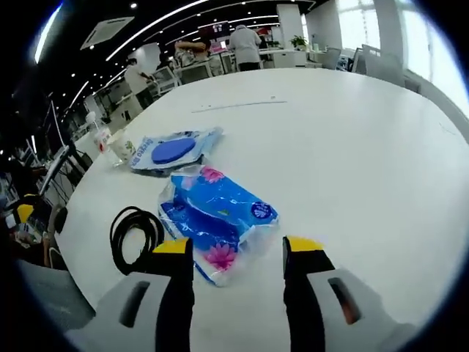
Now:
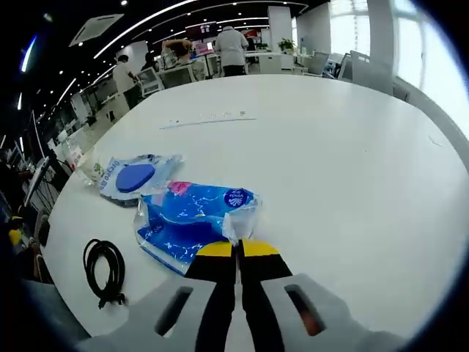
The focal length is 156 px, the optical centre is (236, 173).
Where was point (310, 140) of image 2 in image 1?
[335, 118]
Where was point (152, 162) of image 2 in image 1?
[192, 136]
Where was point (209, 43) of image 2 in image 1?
[222, 42]
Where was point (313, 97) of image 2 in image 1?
[331, 86]
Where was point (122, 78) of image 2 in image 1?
[135, 80]
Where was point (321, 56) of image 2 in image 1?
[333, 52]
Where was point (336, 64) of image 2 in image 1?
[349, 59]
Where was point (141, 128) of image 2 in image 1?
[169, 115]
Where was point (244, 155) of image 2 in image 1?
[281, 127]
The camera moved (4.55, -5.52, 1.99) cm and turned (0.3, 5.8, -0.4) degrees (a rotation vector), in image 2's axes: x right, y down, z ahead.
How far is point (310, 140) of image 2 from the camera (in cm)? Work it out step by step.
In image 1: (335, 118)
Lens distortion: too large to triangulate
Estimated depth ≈ 28.7 cm
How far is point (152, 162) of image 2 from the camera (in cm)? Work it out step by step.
In image 1: (192, 136)
Lens distortion: too large to triangulate
Estimated depth ≈ 29.4 cm
